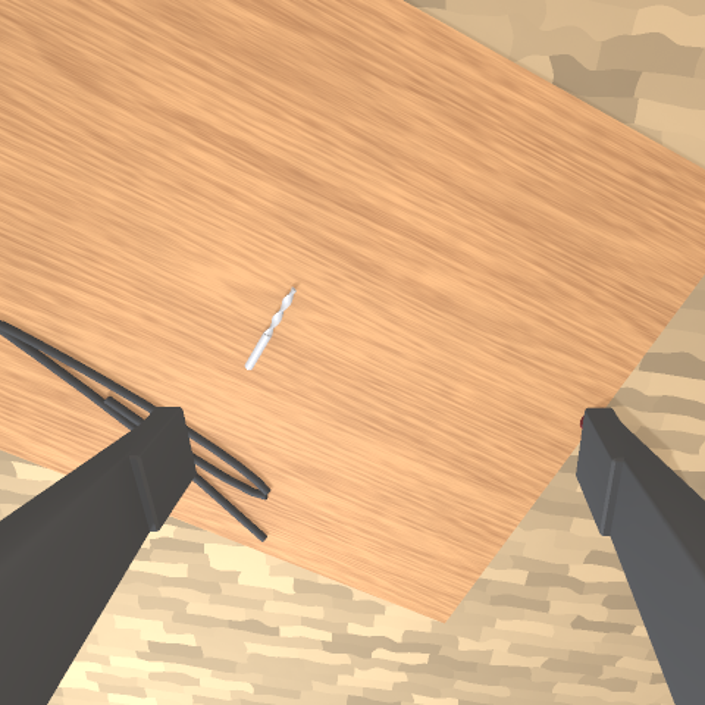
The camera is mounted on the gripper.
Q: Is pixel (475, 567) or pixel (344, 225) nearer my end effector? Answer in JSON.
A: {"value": "pixel (344, 225)"}
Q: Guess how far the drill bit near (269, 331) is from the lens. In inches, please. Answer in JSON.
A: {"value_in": 15}
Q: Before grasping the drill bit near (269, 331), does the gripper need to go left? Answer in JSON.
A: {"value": true}
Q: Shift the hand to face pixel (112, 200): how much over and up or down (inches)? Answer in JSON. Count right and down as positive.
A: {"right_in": -8, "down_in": -1}
